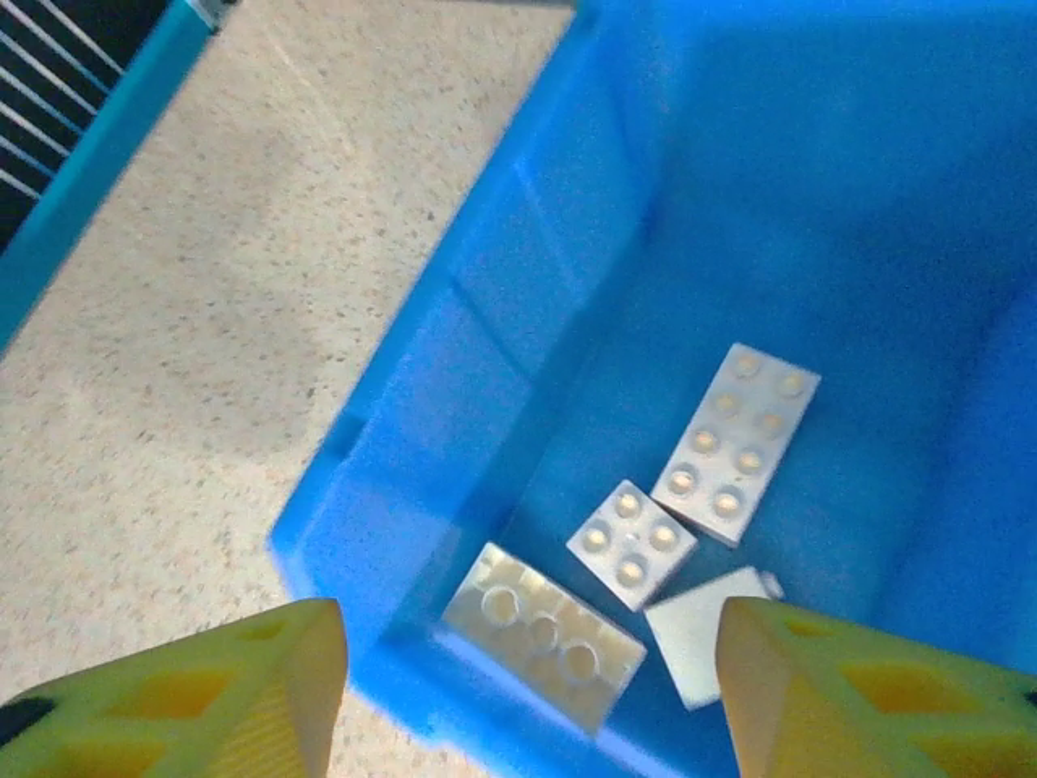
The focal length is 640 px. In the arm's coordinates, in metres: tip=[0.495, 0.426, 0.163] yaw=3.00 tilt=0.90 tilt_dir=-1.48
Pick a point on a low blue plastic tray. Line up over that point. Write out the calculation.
Low blue plastic tray: pixel (413, 454)
Where the gripper would land: (637, 650)
Error right in the image ≈ -0.050 m
Error up in the image ≈ 0.051 m
Image right, in the arm's axes = (cos(yaw), sin(yaw)) = (cos(3.00), sin(3.00)) = (-0.990, 0.141)
Image up, in the arm's axes = (-sin(yaw), cos(yaw)) = (-0.141, -0.990)
Move = error right × image right + error up × image up = -0.050 × (-0.990, 0.141) + 0.051 × (-0.141, -0.990) = (0.042, -0.058) m
New position = tip + move = (0.495, 0.426) + (0.042, -0.058) = (0.537, 0.368) m
Distance to move = √(0.042² + (-0.058)²) = 0.072 m
Already lined up (within 0.02 m)? 0.072 ≥ 0.02, so no
